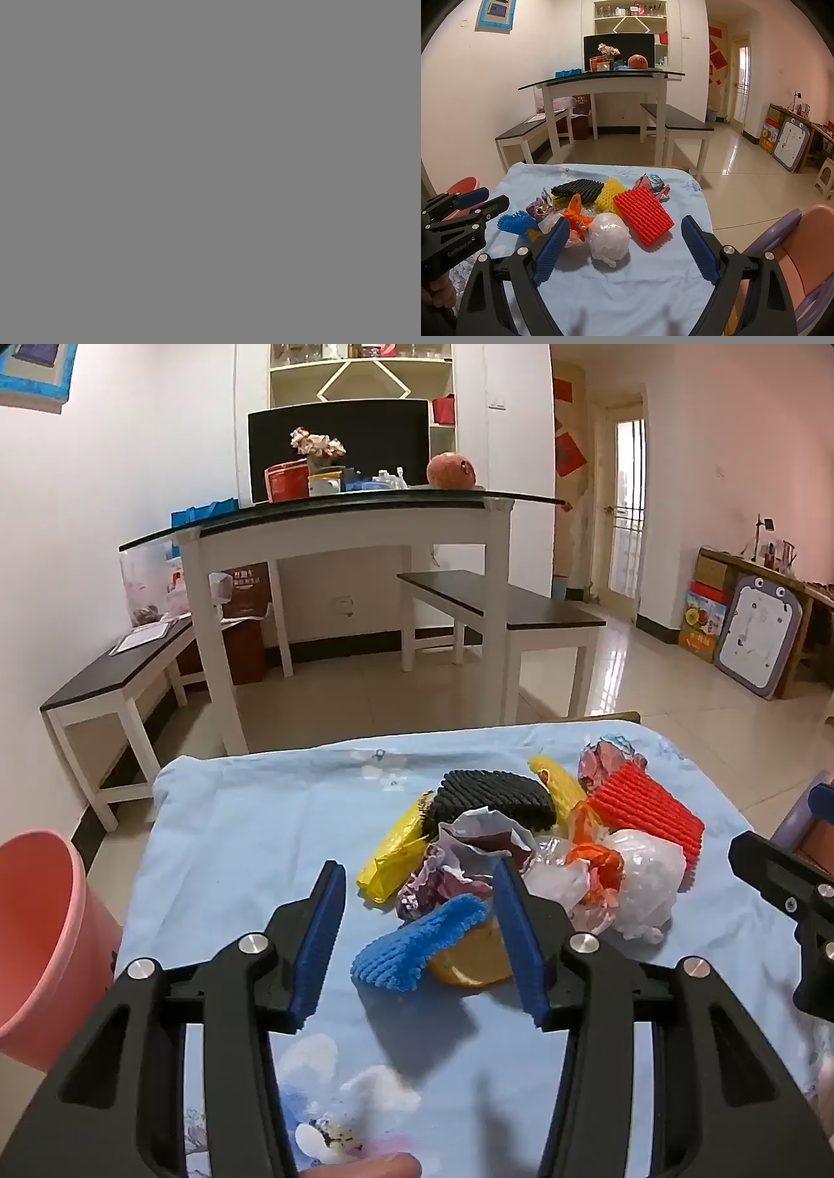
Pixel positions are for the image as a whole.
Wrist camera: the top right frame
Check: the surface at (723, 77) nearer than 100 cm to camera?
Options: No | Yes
No

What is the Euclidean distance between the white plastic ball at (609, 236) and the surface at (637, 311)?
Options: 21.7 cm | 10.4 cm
10.4 cm

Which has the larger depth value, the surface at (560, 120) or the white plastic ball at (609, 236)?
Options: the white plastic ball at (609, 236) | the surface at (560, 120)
the surface at (560, 120)

